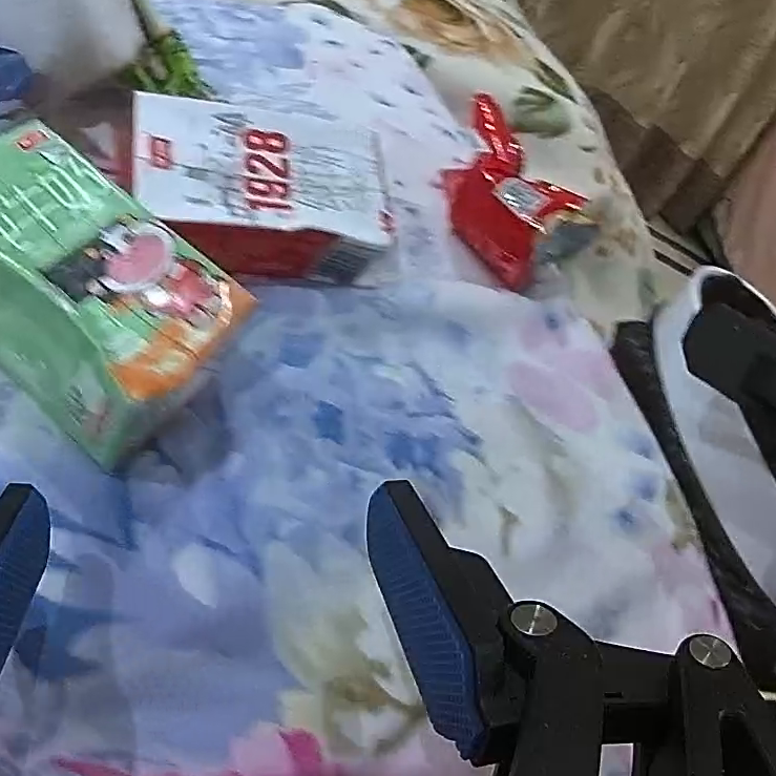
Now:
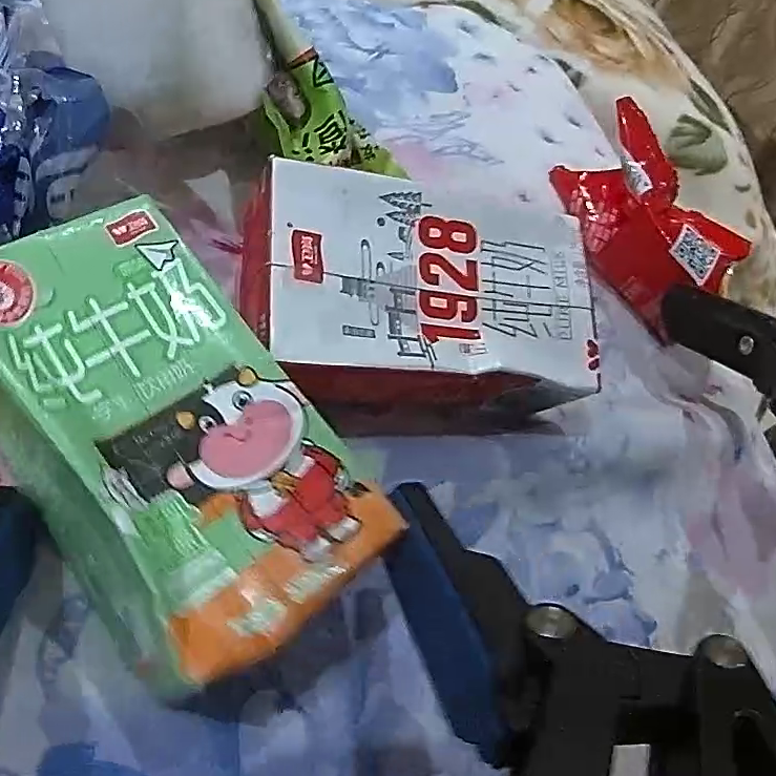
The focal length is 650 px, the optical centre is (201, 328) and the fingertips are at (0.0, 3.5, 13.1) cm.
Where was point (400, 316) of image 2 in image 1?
[230, 193]
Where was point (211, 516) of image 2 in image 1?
[121, 308]
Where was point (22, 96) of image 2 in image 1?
out of view
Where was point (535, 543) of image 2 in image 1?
[359, 368]
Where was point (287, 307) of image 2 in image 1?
[147, 184]
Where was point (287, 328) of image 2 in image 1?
[148, 198]
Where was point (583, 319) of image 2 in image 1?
[375, 197]
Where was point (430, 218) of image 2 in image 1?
[251, 131]
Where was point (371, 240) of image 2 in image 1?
[207, 144]
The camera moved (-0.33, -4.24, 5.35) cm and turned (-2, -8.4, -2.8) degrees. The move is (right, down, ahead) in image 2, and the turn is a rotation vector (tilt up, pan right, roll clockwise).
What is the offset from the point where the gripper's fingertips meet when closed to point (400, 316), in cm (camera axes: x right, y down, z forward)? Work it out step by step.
Match in image 1: (230, 193)
Lens distortion: small
With the camera's turn undone = (230, 193) rotated by (2, 8.4, 2.8) degrees = (335, 170)
Disparity in y = 170 - 316 = -146 px
Pixels from centre = 170 - 328 = -158 px
Depth = (focal length * move down - pixels from centre * move ahead) / disparity = (650 * (-4.24) - (-158) * 5.35) / (-146) = (-2756 - (-845.3)) / (-146) = -1910.7 / (-146) = 13.1 cm
Right of the camera ~ 4.2 cm
Down from the camera ~ -0.2 cm
Offset = (right, down, depth) - fingertips = (4.2, -0.2, 13.1) - (0.0, 3.5, 13.1) = (4.2, -3.7, 0.0) cm
Between the fingers? no
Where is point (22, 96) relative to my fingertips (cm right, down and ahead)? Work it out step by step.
Match in image 1: out of view, so can't triangulate
Depth ~ 13.6 cm
Right of the camera ~ -4.0 cm
Down from the camera ~ -5.2 cm
Offset = (right, down, depth) - fingertips = (-4.0, -5.2, 13.6) - (0.0, 3.5, 13.1) = (-4.0, -8.7, 0.5) cm
Between the fingers? no
